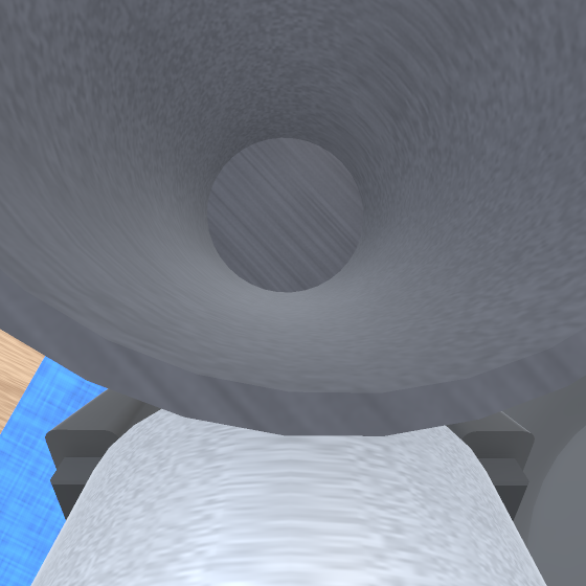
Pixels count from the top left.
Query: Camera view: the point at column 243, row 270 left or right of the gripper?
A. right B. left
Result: B
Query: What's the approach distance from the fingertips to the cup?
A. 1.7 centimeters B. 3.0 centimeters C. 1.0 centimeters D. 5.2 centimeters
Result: B
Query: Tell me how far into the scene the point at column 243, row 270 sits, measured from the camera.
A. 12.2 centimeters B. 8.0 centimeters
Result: A
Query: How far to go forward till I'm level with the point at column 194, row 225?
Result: 0.7 centimeters
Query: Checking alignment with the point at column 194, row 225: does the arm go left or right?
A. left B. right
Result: A
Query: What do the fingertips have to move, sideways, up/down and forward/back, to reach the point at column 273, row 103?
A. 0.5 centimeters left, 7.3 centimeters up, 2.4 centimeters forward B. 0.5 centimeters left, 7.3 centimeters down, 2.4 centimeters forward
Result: A
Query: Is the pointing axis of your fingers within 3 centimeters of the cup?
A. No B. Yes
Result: A
